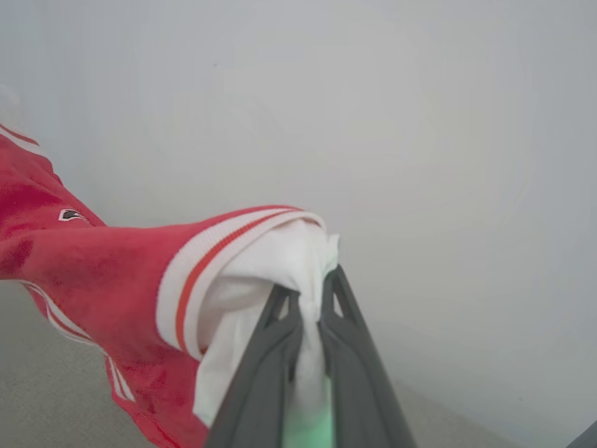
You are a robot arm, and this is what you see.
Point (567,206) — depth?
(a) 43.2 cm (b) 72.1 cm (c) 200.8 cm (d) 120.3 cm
(a) 43.2 cm
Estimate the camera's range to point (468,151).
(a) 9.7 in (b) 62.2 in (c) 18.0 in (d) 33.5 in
(c) 18.0 in
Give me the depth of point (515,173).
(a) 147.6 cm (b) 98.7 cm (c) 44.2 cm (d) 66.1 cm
(c) 44.2 cm
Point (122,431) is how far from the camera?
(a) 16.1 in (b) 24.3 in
(a) 16.1 in
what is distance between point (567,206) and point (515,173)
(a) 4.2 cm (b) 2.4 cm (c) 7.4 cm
(c) 7.4 cm
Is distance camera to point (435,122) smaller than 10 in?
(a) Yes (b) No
(b) No
